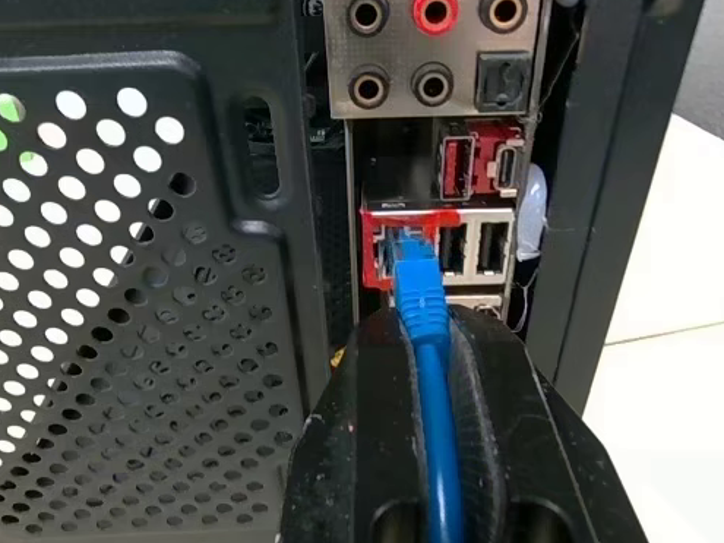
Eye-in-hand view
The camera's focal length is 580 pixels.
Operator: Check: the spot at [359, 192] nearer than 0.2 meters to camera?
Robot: Yep
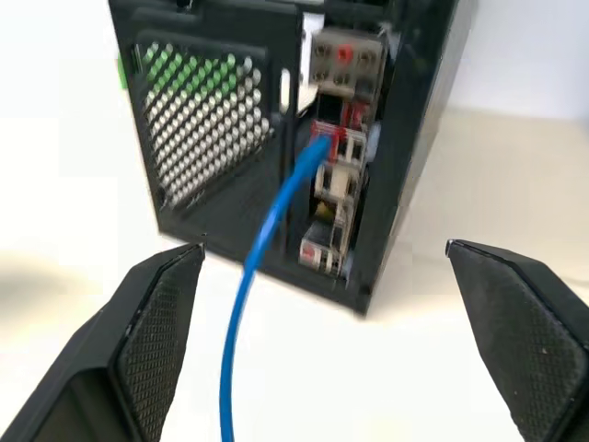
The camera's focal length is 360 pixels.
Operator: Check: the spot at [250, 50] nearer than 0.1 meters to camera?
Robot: Nope
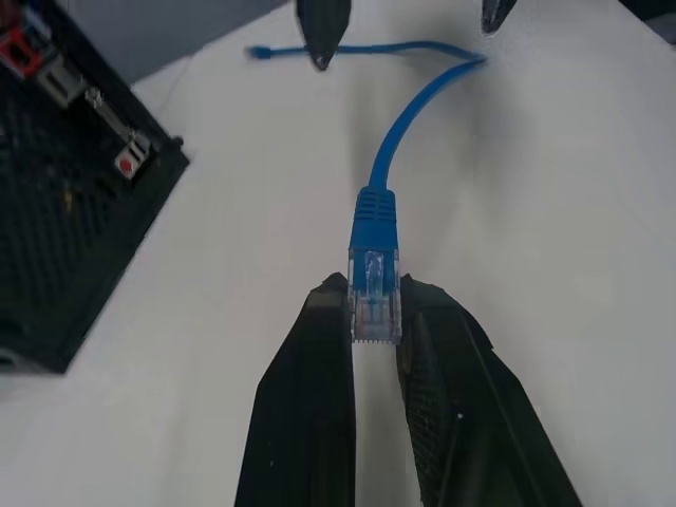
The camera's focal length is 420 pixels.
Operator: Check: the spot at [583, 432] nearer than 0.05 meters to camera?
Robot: Nope
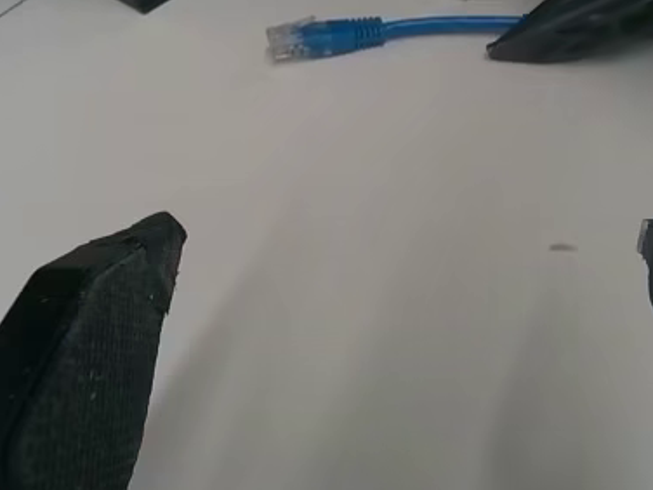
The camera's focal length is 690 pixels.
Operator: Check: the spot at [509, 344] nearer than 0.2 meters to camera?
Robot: Yep
